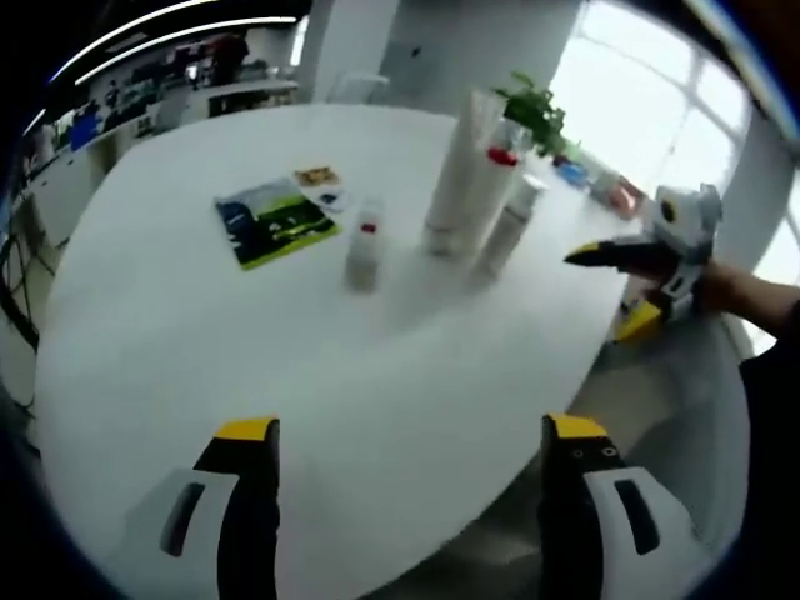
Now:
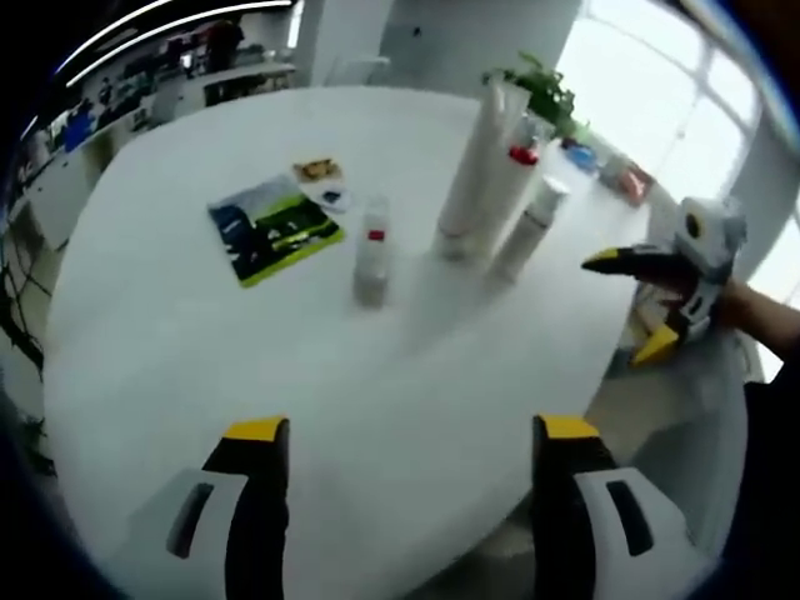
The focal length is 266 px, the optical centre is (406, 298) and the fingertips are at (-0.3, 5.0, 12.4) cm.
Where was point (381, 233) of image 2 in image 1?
[373, 227]
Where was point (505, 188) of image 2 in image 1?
[487, 188]
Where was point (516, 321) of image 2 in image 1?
[500, 312]
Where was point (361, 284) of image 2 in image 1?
[354, 268]
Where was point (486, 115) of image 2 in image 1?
[467, 118]
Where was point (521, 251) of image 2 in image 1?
[504, 247]
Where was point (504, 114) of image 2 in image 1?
[482, 116]
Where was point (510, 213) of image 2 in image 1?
[493, 212]
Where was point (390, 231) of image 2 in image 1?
[382, 226]
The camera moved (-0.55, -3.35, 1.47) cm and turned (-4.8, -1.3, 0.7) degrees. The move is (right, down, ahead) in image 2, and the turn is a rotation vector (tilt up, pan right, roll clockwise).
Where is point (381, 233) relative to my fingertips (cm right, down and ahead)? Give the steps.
Same point in image 1: (373, 227)
Lens distortion: small
With the camera's turn undone = (373, 227) rotated by (4.8, 1.3, -0.7) degrees = (377, 203)
Parallax in y = 203 - 233 = -30 px
Pixels from centre = 203 - 298 = -95 px
Depth = (focal length * move down - pixels from centre * move ahead) / parallax = (266 * (-3.35) - (-95) * 1.47) / (-30) = (-891.1 - (-139.65)) / (-30) = -751.45 / (-30) = 25.0 cm
Right of the camera: about -2.4 cm
Down from the camera: about -6.3 cm
Offset = (right, down, depth) - fingertips = (-2.4, -6.3, 25.0) - (-0.3, 5.0, 12.4) = (-2.1, -11.3, 12.6) cm
Would closing now pinch that exact spot? no
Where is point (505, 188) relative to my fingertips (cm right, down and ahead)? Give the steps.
Same point in image 1: (487, 188)
Lens distortion: large, but it mostly cancels out here
With the camera's turn undone = (487, 188) rotated by (4.8, 1.3, -0.7) degrees = (495, 159)
Parallax in y = 159 - 188 = -29 px
Pixels from centre = 159 - 298 = -139 px
Depth = (focal length * move down - pixels from centre * move ahead) / parallax = (266 * (-3.35) - (-139) * 1.47) / (-29) = (-891.1 - (-204.33)) / (-29) = -686.77 / (-29) = 23.7 cm
Right of the camera: about 9.9 cm
Down from the camera: about -11.1 cm
Offset = (right, down, depth) - fingertips = (9.9, -11.1, 23.7) - (-0.3, 5.0, 12.4) = (10.2, -16.1, 11.3) cm
Would closing now pinch that exact spot? no
